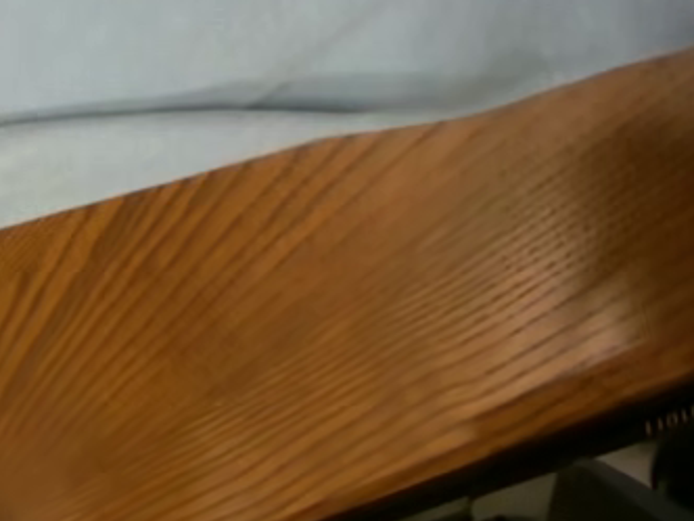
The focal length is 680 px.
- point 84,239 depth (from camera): 316 mm
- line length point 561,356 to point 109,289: 207 mm
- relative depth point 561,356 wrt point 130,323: -56 mm
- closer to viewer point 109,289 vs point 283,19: point 283,19
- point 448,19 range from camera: 228 mm
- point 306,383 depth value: 322 mm
